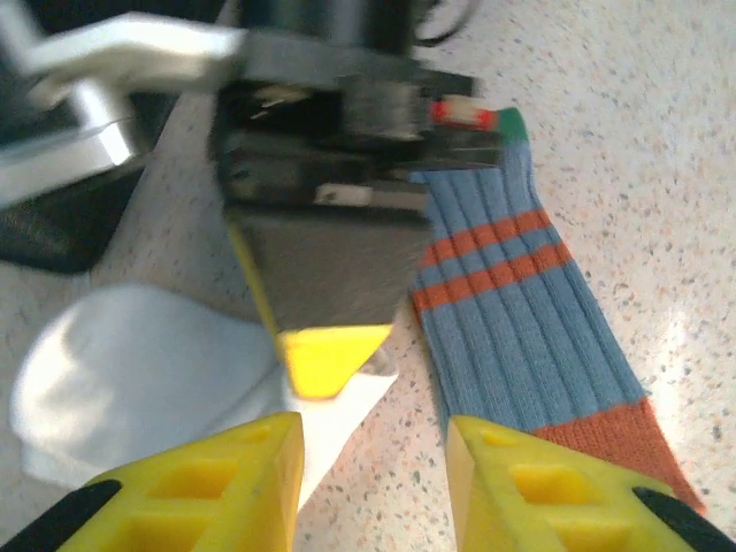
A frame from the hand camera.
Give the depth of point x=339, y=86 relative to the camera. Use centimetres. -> The depth is 9.5 cm.
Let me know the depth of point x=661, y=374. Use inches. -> Depth: 7.2 in.
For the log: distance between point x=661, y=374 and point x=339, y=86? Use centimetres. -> About 17.5 cm.
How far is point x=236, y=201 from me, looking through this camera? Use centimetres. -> Point x=236, y=201 sits about 11.7 cm away.
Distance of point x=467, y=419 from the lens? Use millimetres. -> Depth: 86 mm.
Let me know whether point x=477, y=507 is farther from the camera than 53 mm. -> yes
